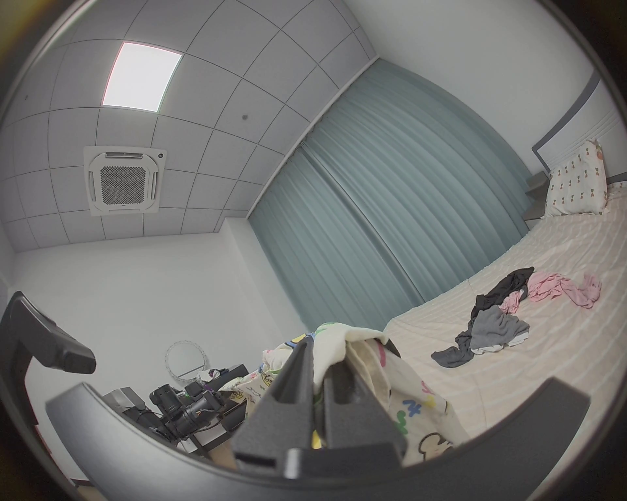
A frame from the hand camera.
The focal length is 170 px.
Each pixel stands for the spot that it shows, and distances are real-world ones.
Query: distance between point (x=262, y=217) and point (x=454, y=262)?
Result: 275 cm.
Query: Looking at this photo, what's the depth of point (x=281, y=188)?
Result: 249 cm.
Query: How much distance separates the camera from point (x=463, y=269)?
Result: 126 cm.
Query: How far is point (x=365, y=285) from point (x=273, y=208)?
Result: 179 cm.
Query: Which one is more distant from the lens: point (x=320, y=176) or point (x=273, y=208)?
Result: Point (x=273, y=208).
